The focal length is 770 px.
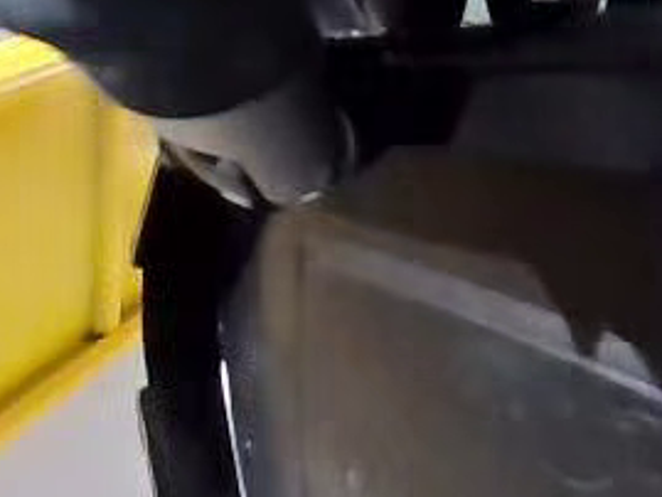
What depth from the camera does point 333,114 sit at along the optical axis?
0.098m

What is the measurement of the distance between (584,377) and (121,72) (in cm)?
7.3

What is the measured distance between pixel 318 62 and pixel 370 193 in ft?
0.129

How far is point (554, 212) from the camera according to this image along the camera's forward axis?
10.0 centimetres

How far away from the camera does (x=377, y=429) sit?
152 mm

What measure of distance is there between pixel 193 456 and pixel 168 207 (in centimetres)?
6.4

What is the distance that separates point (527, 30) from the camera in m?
0.091

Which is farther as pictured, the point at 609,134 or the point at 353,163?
the point at 353,163

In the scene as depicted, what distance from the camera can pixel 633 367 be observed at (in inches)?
3.99

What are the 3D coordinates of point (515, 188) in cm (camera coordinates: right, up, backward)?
(2.5, 0.8, -10.3)

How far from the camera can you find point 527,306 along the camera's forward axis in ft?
0.363

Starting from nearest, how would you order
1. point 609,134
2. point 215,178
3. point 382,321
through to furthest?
point 609,134 → point 215,178 → point 382,321

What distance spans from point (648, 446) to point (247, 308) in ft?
0.304

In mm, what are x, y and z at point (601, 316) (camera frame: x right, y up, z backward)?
(36, -9, -101)

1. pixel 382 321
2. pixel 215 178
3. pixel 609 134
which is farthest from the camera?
pixel 382 321

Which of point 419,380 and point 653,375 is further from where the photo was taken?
point 419,380

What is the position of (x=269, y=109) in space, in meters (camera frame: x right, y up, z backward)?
(-0.006, 0.015, -0.084)

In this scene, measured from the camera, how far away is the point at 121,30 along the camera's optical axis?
0.069 m

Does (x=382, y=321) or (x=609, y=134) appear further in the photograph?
(x=382, y=321)

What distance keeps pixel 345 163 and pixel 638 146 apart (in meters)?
0.041

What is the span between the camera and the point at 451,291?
12.1 cm

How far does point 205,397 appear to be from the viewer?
19.6 cm
